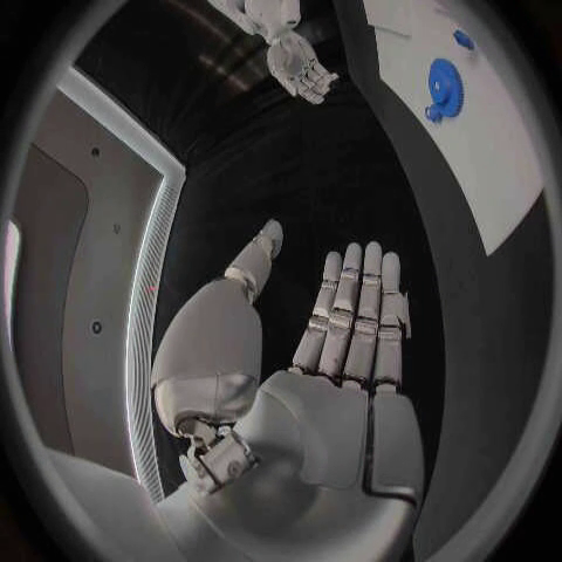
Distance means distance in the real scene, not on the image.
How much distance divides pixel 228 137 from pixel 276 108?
48.6cm

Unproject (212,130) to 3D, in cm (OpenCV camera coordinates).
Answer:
(-64.6, -111.2, 113.8)

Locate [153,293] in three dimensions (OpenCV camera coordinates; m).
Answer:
(-1.110, 0.085, 1.110)

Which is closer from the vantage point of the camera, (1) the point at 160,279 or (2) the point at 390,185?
(2) the point at 390,185

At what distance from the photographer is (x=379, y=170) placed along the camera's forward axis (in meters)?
0.556

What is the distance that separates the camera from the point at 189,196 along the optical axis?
1.241 metres

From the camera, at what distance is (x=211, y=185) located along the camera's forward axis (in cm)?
108.8

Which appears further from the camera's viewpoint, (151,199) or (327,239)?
(151,199)

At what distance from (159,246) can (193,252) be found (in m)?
0.543

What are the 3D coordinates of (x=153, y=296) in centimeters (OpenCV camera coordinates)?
(-110.9, 10.9, 110.7)

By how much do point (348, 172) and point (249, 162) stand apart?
648mm

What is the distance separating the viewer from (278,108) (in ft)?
3.161

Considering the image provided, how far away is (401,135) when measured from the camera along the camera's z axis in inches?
9.13

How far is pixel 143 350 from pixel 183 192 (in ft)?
4.085

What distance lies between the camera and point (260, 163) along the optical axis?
34.88 inches

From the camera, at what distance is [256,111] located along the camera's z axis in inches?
39.82

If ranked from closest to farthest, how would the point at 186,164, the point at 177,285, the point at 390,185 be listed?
the point at 390,185 → the point at 177,285 → the point at 186,164

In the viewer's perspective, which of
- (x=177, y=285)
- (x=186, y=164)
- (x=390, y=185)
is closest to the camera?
(x=390, y=185)

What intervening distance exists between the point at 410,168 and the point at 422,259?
29.4cm

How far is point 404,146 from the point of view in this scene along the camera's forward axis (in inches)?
9.31

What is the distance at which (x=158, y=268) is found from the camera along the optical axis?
3.813 feet

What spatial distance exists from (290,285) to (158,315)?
3.920 ft
